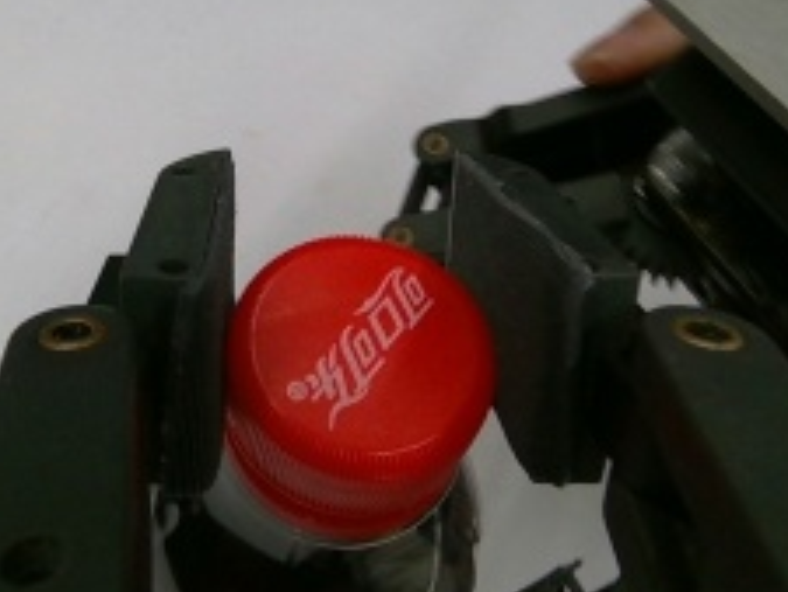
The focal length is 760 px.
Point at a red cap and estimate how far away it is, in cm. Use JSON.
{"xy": [358, 341], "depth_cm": 9.1}
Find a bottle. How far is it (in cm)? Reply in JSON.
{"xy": [365, 453], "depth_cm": 8.4}
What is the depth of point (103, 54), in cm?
35.7
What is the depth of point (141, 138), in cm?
33.4
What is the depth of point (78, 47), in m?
0.36
